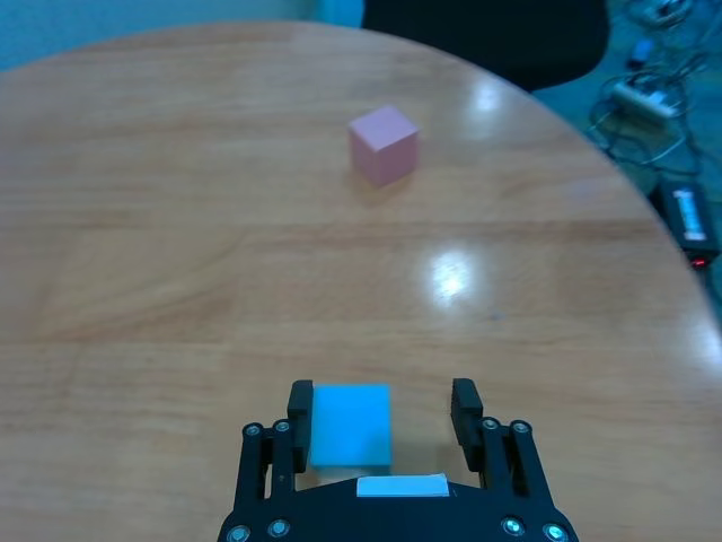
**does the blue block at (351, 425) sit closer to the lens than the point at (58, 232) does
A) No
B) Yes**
B) Yes

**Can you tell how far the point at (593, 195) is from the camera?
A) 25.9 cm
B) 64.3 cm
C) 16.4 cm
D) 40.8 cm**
A) 25.9 cm

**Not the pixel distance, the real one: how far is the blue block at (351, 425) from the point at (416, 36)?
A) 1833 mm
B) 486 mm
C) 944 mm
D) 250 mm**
C) 944 mm

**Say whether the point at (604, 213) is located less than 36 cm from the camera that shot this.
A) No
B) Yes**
B) Yes

